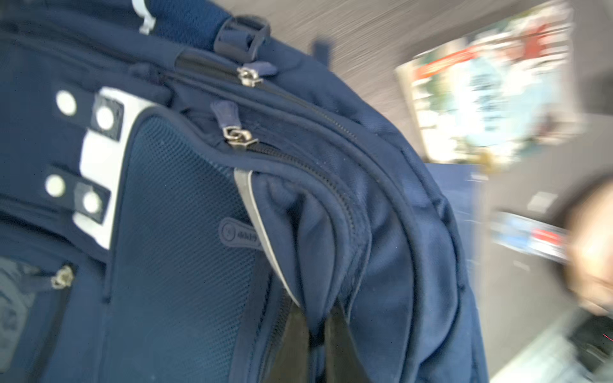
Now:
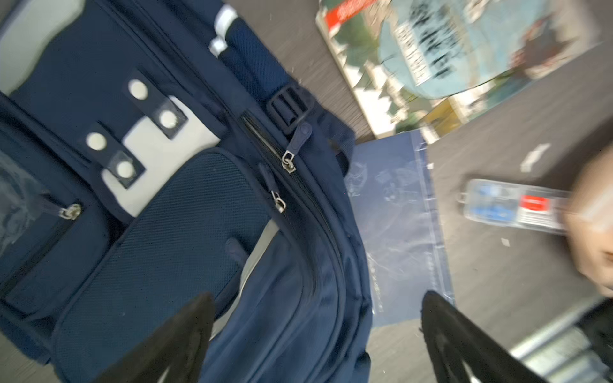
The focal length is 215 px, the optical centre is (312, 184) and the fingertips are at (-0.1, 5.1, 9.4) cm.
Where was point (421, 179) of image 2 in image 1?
[470, 204]
